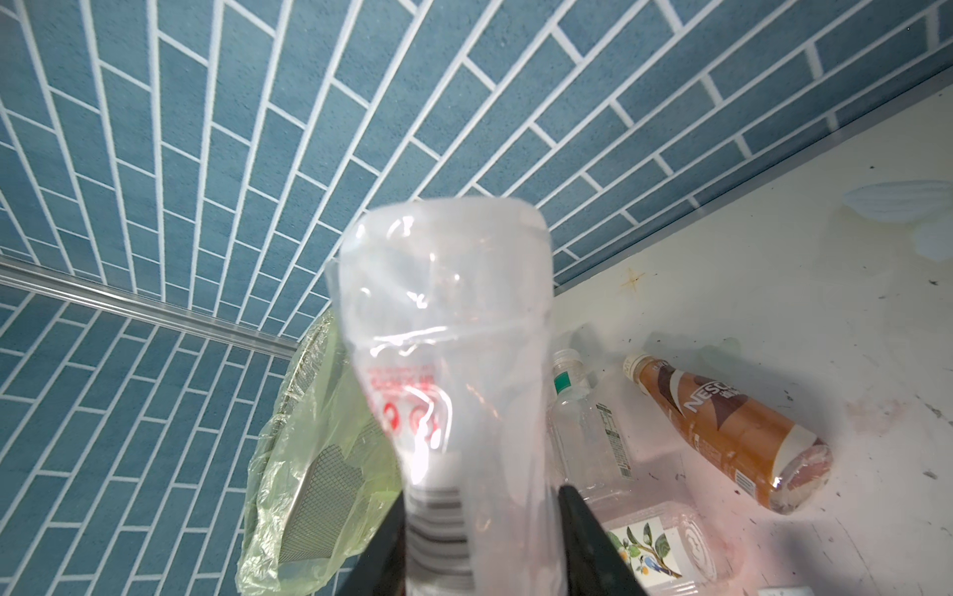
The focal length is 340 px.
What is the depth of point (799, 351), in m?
0.281
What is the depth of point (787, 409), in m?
0.274
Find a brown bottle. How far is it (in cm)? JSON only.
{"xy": [766, 452], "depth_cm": 22.7}
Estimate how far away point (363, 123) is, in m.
0.338
